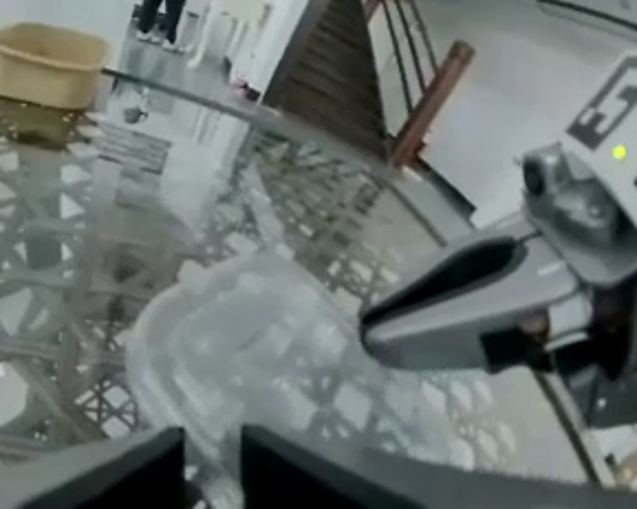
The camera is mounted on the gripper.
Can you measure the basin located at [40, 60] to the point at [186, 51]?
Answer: 344 cm
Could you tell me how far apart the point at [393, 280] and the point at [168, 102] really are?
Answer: 34 cm
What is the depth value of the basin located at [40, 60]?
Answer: 18 cm
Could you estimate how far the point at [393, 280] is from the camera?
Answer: 34 cm
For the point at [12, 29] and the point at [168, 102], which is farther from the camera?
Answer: the point at [168, 102]
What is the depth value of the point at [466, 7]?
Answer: 428 cm
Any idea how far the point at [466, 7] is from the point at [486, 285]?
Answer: 581 cm
